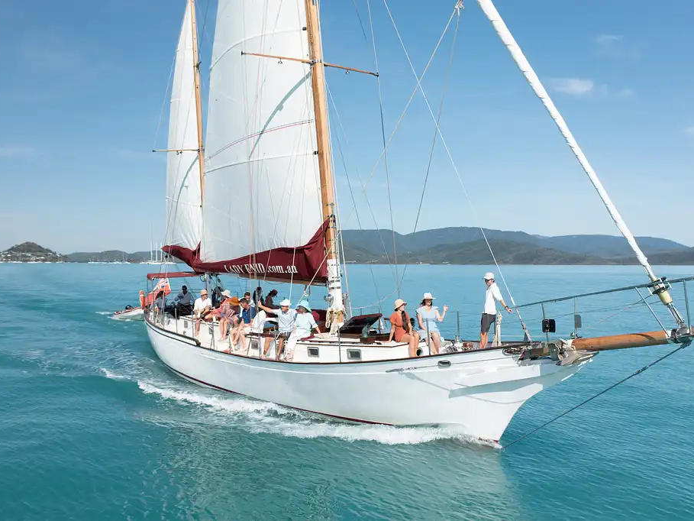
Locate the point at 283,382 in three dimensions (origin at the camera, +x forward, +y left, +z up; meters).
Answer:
(12.33, 1.64, -3.16)

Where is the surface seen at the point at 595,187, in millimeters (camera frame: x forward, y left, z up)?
(7674, -4065, 1189)

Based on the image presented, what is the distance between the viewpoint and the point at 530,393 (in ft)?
32.5

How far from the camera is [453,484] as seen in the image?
9.42 m

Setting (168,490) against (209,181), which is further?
(209,181)

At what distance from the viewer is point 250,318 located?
15.0 metres

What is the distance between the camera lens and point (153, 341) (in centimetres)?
2016

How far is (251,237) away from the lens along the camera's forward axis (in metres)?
15.7

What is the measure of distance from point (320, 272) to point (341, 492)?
6.40 metres

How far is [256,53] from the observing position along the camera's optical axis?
50.4 feet

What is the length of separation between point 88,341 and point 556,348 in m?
24.1

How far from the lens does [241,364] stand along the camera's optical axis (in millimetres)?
13349

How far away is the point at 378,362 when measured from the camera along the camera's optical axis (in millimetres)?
10505

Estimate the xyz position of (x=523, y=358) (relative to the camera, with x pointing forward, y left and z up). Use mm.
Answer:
(9448, -3538, -1969)

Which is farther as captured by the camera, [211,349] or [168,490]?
[211,349]

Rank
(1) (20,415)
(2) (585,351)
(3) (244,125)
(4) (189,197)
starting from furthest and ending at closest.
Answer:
(4) (189,197) → (3) (244,125) → (1) (20,415) → (2) (585,351)

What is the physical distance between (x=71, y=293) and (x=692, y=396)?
188 feet

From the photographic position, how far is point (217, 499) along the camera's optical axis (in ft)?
29.7

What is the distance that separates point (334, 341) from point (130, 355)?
1394 centimetres

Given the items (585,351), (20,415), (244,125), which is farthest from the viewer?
(244,125)

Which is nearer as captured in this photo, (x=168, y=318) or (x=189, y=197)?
(x=168, y=318)

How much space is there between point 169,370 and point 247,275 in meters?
5.68

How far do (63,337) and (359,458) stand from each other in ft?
73.5
